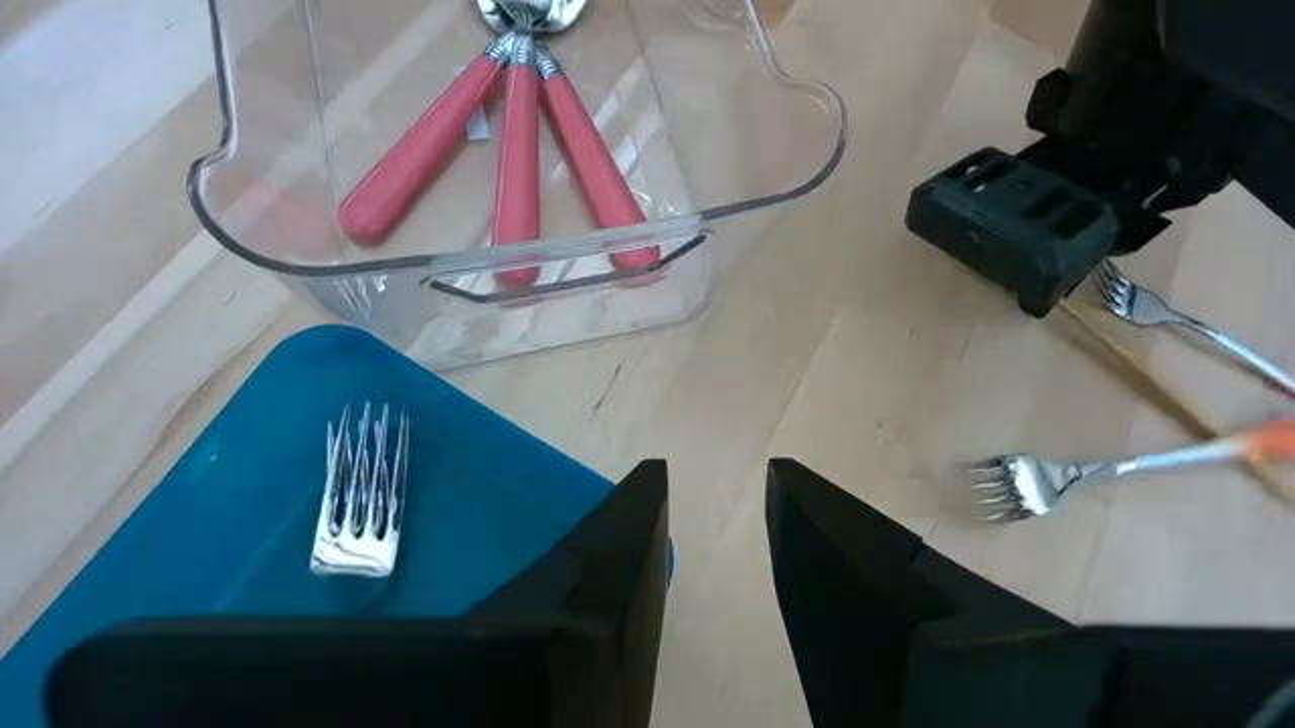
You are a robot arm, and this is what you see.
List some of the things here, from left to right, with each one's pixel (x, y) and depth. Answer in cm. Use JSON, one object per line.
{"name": "blue tray", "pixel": [227, 530], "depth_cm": 19.7}
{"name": "silver fork", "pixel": [363, 504], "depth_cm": 21.5}
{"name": "clear plastic bin", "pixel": [693, 102], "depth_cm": 31.1}
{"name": "silver fork", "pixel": [1016, 486], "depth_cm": 26.8}
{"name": "wooden chopstick", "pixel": [1178, 405], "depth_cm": 29.8}

